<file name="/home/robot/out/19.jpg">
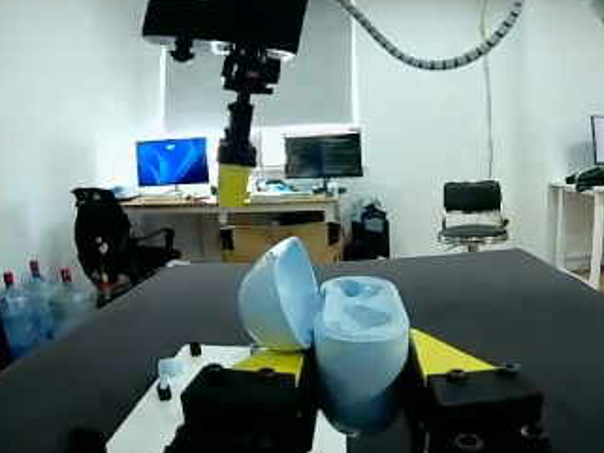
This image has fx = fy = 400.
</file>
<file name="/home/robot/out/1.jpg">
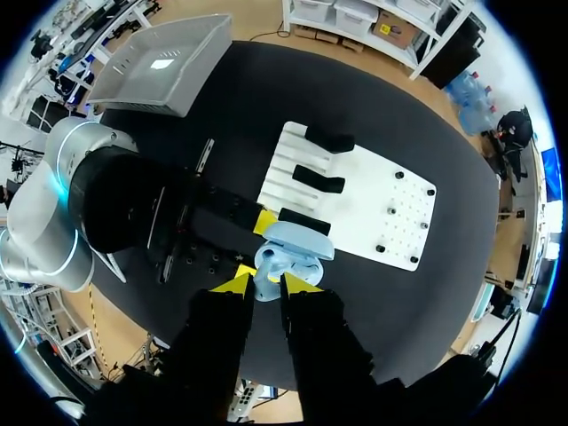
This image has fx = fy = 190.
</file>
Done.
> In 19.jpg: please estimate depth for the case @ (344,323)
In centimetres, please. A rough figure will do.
10 centimeters.
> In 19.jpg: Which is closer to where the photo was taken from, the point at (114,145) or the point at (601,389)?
The point at (601,389).
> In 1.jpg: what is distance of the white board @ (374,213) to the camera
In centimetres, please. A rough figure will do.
25 centimeters.
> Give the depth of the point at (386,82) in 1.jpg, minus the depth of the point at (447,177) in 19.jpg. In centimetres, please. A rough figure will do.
-251 centimeters.
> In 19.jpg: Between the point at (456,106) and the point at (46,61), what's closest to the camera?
The point at (46,61).
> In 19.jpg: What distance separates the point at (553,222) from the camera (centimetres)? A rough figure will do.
240 centimeters.
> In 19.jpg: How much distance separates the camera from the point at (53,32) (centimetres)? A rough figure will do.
201 centimeters.
